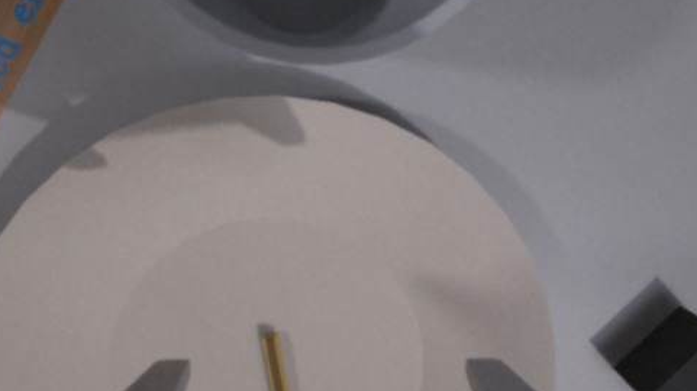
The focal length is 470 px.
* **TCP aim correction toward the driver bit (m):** left by 0.017 and down by 0.059
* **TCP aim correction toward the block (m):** right by 0.137 and down by 0.055
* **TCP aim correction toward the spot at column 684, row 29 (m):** right by 0.136 and up by 0.069
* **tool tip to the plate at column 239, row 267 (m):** 0.075
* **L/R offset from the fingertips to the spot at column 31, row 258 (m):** left by 0.099
